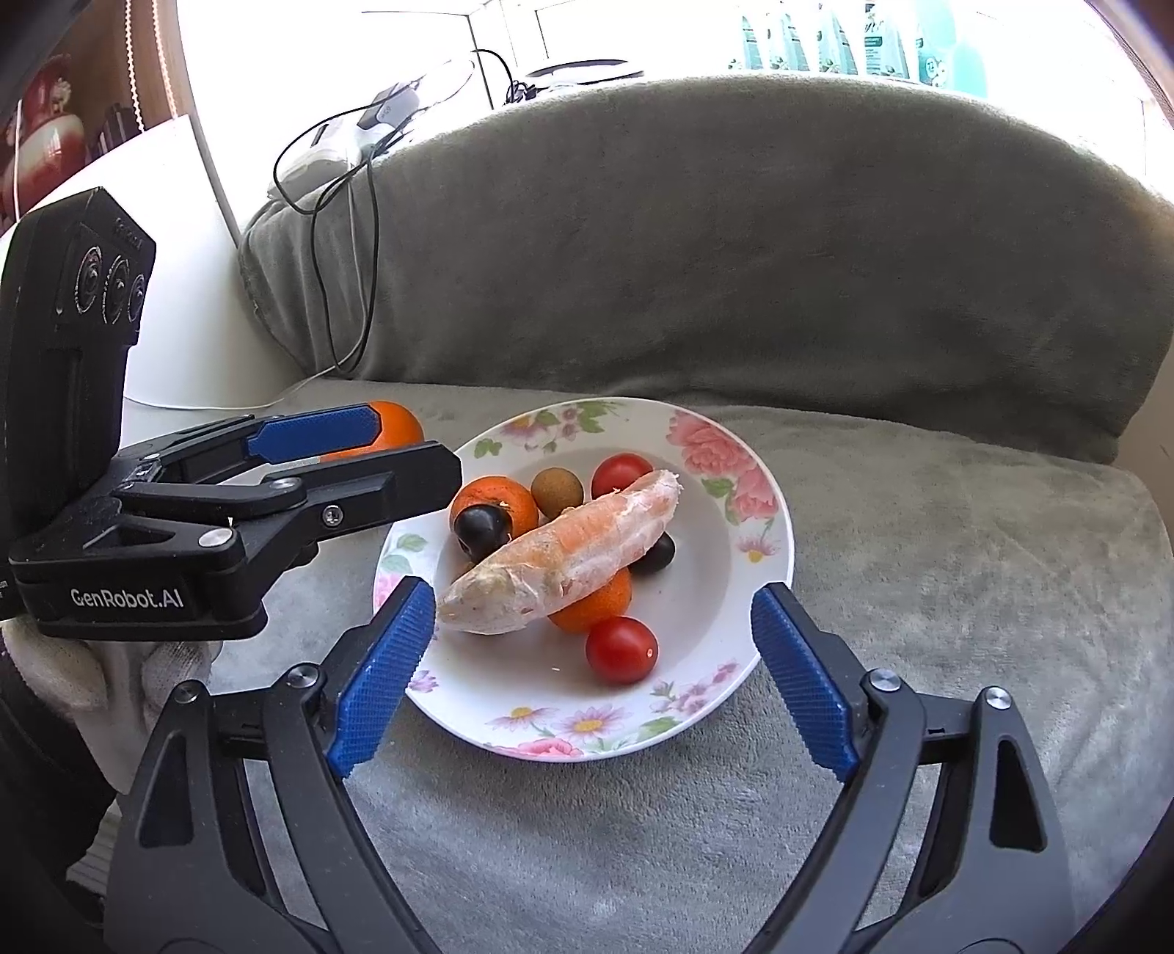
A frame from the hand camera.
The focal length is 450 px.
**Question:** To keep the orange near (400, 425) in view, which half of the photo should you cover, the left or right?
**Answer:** right

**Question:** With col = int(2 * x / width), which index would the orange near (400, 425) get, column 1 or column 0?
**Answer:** column 0

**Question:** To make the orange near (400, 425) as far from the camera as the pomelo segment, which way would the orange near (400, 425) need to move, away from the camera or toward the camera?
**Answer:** toward the camera

